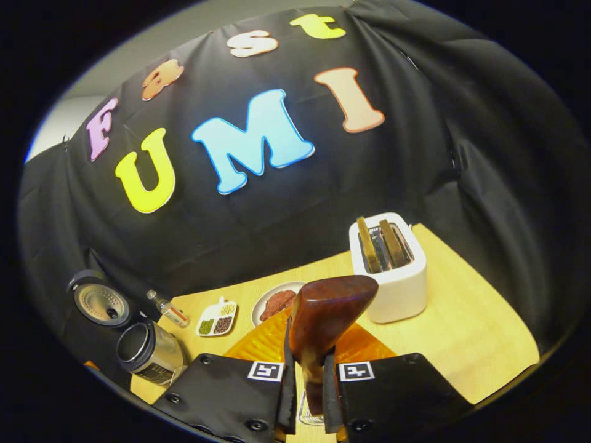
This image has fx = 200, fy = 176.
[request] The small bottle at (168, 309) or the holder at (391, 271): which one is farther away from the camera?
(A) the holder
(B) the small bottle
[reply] (B) the small bottle
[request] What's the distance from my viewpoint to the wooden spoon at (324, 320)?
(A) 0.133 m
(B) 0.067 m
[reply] (B) 0.067 m
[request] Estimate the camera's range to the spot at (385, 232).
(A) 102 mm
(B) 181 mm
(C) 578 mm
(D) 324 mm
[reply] (D) 324 mm
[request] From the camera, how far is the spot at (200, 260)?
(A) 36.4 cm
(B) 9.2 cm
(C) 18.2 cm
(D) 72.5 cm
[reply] (D) 72.5 cm
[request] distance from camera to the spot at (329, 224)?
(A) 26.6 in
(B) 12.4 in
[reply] (A) 26.6 in
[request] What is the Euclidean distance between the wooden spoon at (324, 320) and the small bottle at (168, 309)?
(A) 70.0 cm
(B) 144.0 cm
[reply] (A) 70.0 cm
